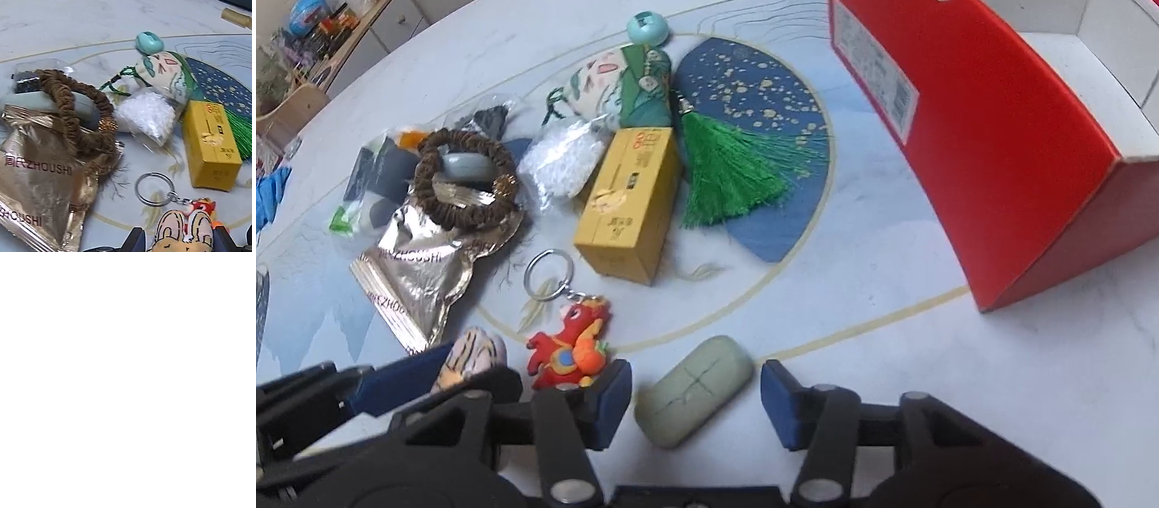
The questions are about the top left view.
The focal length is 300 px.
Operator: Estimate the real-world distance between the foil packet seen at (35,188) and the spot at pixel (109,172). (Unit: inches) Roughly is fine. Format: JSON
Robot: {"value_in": 3}
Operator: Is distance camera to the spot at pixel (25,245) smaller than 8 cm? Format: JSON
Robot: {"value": false}
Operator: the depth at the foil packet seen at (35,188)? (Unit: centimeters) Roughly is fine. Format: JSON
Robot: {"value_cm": 18}
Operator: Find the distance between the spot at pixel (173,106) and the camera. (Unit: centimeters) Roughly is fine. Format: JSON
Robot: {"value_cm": 27}
